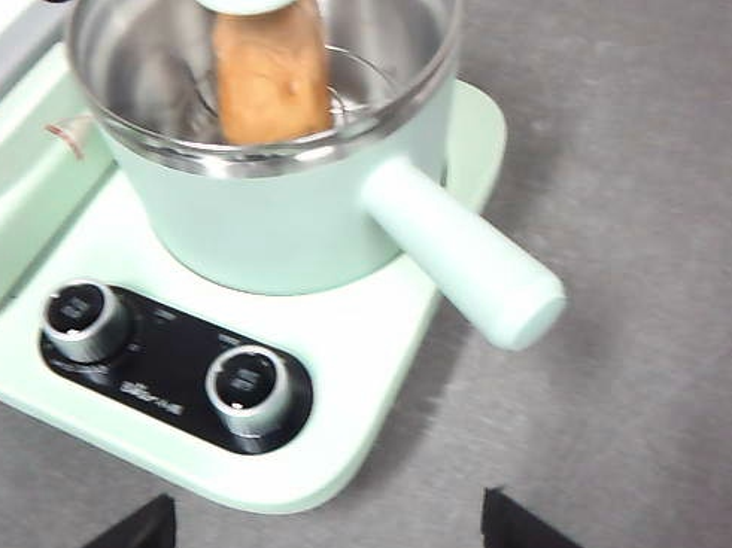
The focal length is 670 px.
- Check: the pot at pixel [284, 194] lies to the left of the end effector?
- yes
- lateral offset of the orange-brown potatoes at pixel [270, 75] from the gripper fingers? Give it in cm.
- left by 2.2 centimeters
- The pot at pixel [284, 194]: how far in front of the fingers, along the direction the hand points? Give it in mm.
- 152 millimeters
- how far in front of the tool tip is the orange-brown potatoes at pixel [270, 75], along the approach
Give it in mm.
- 181 millimeters
